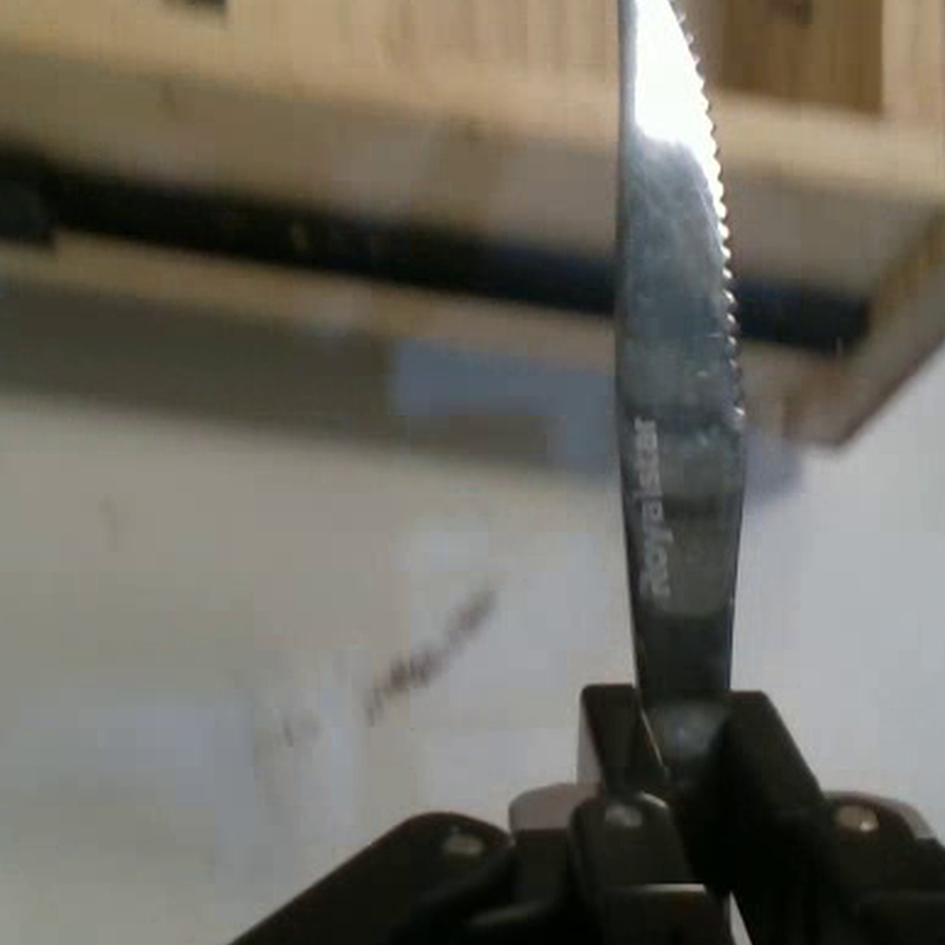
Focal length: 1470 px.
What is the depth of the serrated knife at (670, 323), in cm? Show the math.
Actual size: about 1.4 cm
Endpoints: (616, 327), (735, 320)
Apparent size = sqrt((735 - 616)^2 + (327 - 320)^2) = 119 px
Distance from the camera = focal length * actual size / apparent size = 1470 * 1.4 / 119 = 17.3 cm
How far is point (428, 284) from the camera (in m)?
0.337
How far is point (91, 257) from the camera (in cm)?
34.2
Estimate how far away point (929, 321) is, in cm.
31.5
